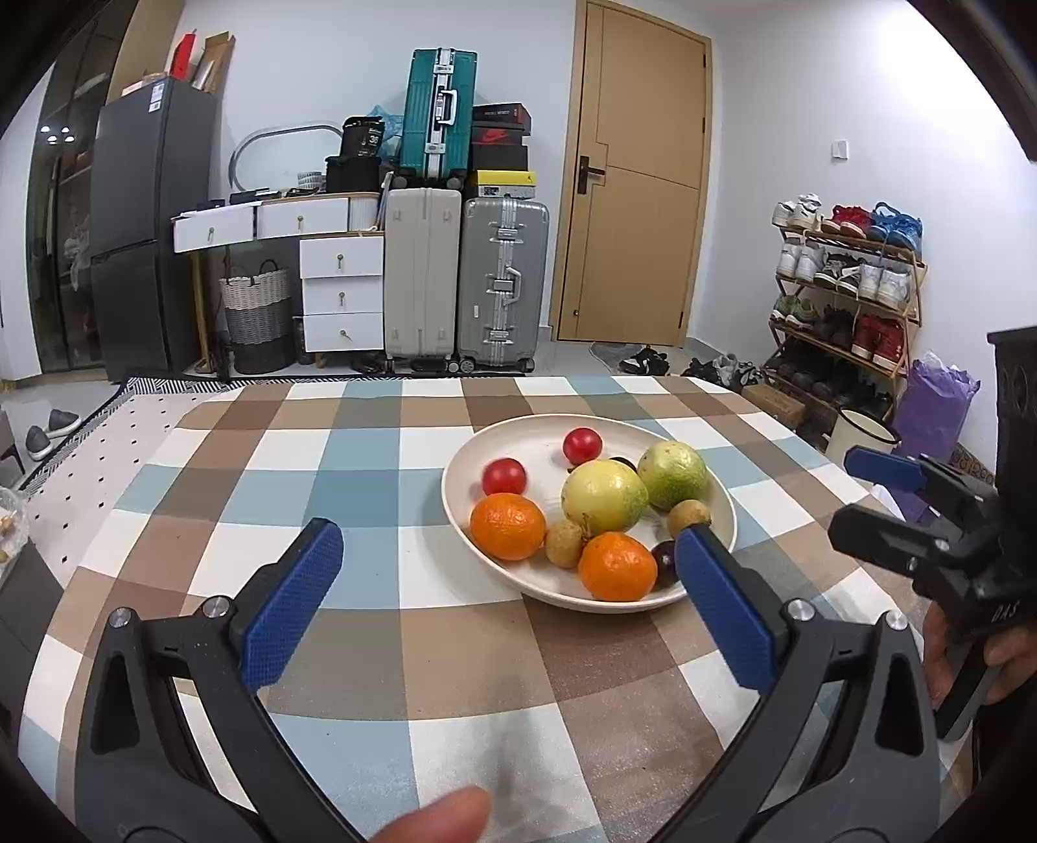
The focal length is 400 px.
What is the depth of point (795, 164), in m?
1.307
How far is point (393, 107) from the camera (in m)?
1.492
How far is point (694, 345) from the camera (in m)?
2.361
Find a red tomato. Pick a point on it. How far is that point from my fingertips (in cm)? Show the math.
Where the fingertips would meet: pixel (506, 509), depth ≈ 13.1 cm
Red tomato: pixel (505, 475), depth ≈ 25.9 cm
Ahead = object depth - fingertip depth = 25.9 - 13.1 = 12.8 cm
Right of the fingertips ≈ -0.1 cm
Down from the fingertips ≈ 1.1 cm
Distance = sqrt(ahead^2 + right^2 + down^2) = sqrt(12.8^2 + (-0.1)^2 + 1.1^2) = 12.8 cm
